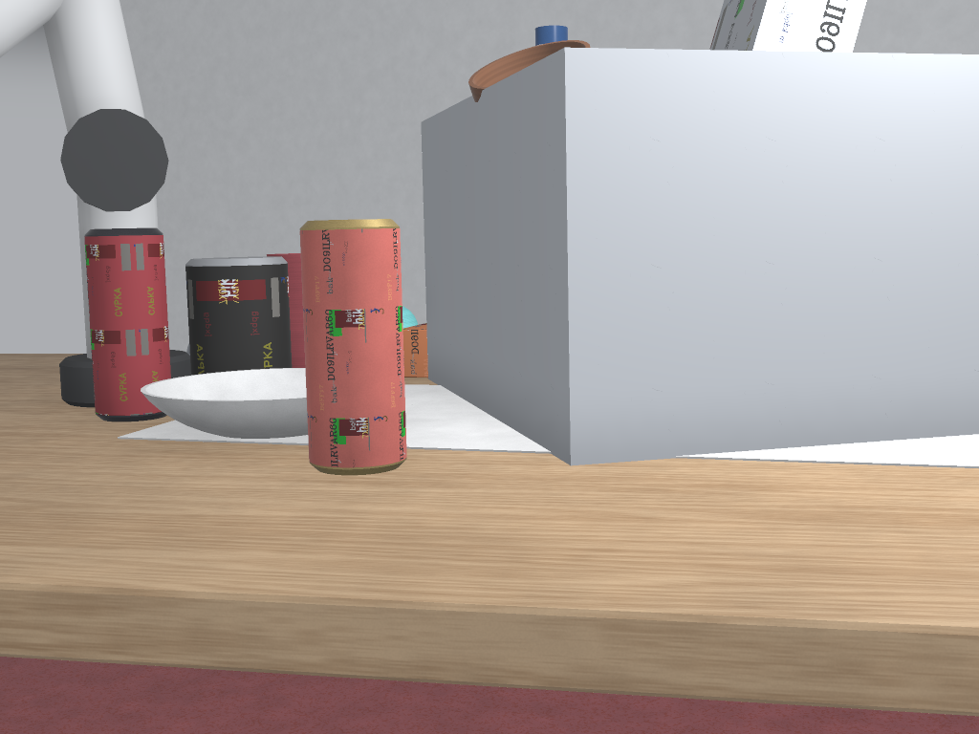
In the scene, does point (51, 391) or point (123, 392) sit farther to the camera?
point (51, 391)

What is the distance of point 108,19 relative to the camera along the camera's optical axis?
873 millimetres

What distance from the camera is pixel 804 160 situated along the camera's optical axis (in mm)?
640

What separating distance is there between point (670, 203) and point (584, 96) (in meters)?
0.074

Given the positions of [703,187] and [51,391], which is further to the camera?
[51,391]

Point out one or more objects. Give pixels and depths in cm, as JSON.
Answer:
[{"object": "bowl", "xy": [236, 413], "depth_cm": 68.6}]

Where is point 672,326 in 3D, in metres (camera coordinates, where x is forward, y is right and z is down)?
(0.632, 0.100, -0.022)

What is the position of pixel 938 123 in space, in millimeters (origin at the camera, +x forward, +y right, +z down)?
(658, 254, -138)

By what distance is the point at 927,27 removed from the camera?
408.2cm

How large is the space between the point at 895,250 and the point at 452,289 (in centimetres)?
35.0

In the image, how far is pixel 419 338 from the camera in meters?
1.018

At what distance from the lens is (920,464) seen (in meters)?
0.605

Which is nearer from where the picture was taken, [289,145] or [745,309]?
[745,309]

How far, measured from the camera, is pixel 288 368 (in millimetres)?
838

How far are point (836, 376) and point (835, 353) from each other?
1.3 centimetres

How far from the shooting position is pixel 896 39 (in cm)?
413.9

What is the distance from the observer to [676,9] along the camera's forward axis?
4.530 metres

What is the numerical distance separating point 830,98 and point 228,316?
0.435 metres
